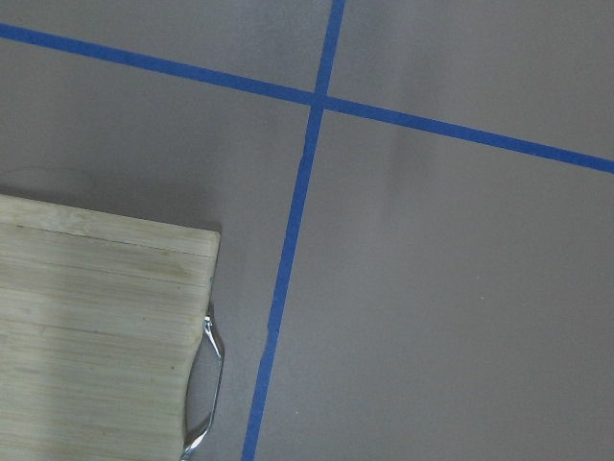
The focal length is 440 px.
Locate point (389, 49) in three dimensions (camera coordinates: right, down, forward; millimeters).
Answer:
(65, -144, 356)

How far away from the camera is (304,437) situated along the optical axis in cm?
35.8

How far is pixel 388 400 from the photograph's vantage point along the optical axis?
36.5 cm

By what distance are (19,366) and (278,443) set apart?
201mm

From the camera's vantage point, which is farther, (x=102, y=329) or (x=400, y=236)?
(x=400, y=236)

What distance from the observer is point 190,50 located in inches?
13.39

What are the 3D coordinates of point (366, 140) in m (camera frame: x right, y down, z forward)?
(0.047, -0.071, 0.357)

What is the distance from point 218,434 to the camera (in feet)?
1.152

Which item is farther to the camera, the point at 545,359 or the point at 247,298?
the point at 545,359

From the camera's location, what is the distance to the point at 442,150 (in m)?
0.363

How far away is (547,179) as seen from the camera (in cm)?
37.3

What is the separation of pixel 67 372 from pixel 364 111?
29.7 cm

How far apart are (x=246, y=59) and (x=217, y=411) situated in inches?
10.91

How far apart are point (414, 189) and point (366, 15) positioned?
0.471ft

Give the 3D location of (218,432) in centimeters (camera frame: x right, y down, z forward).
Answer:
(-7.1, 16.1, 35.1)

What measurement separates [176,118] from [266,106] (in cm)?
7.0

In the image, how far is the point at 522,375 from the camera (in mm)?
376

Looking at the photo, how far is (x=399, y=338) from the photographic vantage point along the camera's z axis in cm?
36.4

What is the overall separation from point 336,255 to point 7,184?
0.834ft

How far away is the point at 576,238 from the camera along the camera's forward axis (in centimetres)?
37.7
